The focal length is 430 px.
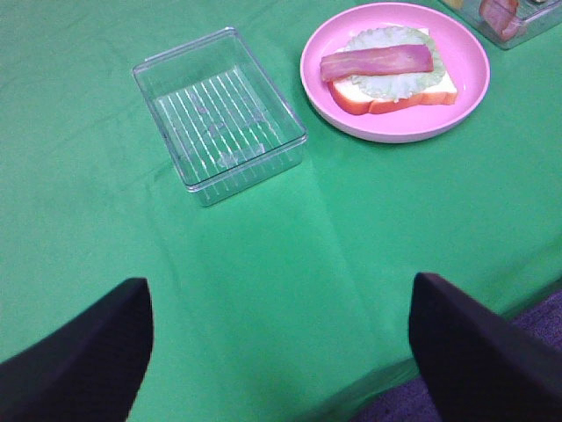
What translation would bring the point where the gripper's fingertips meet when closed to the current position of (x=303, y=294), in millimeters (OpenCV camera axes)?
(22, 63, 276)

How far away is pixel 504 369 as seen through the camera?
0.250 ft

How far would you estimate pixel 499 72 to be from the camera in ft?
1.705

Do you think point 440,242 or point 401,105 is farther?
point 401,105

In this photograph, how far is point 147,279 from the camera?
41.7cm

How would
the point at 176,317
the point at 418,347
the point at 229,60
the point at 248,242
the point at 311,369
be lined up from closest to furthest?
the point at 418,347, the point at 311,369, the point at 176,317, the point at 248,242, the point at 229,60

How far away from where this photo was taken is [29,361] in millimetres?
77

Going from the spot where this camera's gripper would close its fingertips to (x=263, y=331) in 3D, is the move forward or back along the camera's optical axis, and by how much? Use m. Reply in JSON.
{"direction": "forward", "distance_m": 0.262}

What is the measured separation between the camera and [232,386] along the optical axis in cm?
36.1

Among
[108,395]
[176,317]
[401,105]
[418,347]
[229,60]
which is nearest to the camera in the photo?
[108,395]

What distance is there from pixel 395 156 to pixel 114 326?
413mm

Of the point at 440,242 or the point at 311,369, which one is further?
the point at 440,242

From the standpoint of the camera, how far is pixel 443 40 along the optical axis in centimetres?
53.1

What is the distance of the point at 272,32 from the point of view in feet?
1.916

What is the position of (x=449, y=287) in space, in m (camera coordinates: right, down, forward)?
(0.042, 0.024, 0.108)

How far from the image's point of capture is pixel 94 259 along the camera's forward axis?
431 mm

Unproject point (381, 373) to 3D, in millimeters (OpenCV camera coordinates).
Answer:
(85, 150, 362)

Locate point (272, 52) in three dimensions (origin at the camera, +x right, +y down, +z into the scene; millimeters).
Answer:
(-8, -181, 565)

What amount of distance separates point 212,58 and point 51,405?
1.663 feet

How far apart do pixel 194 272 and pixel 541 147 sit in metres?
0.382

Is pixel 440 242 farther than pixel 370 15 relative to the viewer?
No

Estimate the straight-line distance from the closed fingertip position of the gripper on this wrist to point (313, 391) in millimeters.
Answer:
270

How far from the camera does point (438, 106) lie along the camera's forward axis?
495 millimetres

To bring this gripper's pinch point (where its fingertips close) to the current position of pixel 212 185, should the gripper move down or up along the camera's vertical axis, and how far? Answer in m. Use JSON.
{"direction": "up", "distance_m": 0.038}

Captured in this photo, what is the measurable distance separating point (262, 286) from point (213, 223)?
8.4 cm

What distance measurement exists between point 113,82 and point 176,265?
275 mm

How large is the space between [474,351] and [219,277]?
0.342 meters
